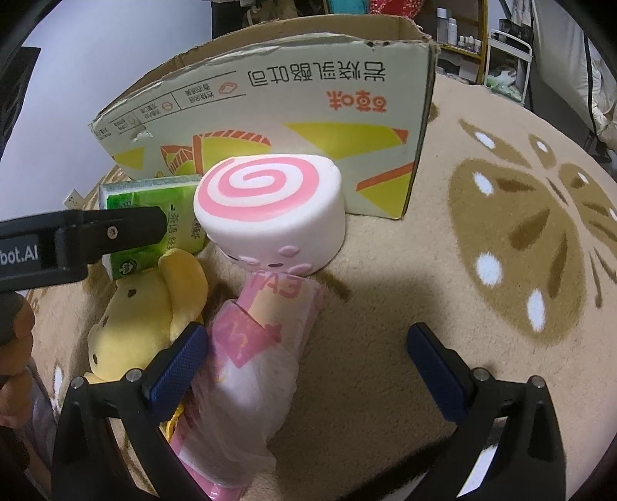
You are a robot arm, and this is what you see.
depth of the spot at (249, 374): 9.3 cm
the spot at (390, 110) depth estimate: 8.2 cm
depth to the spot at (234, 439): 7.7 cm
closer: the spot at (506, 331) or the spot at (347, 62): The spot at (347, 62)
the spot at (495, 336) depth estimate: 9.8 cm
direct distance the spot at (347, 62)–the spot at (390, 110): 2.8 cm
range to the spot at (142, 245): 9.5 cm
dist the spot at (495, 336) to the spot at (142, 245): 19.4 cm
